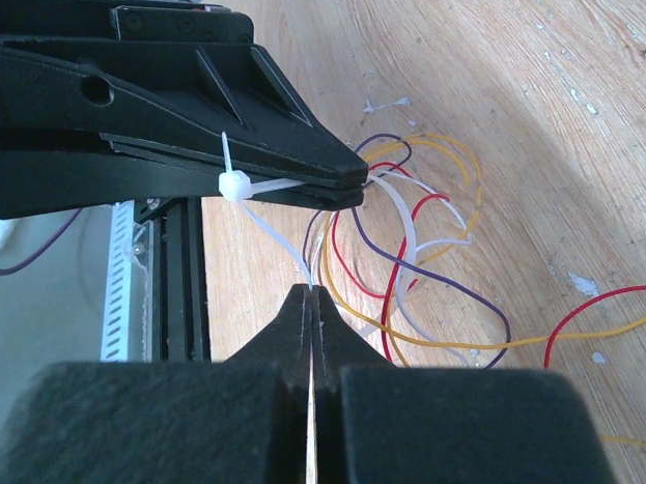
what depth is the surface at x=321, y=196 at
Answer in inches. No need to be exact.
It's roughly 5 in from the lens.
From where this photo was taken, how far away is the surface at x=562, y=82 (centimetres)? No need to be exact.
It's about 25 cm away.
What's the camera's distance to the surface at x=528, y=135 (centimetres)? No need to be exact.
The depth is 25 cm.
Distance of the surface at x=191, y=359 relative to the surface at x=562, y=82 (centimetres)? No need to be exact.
Best guess: 33 cm.
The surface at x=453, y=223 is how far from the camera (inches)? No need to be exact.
Close to 10 in.
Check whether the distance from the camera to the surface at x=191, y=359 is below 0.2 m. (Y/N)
N
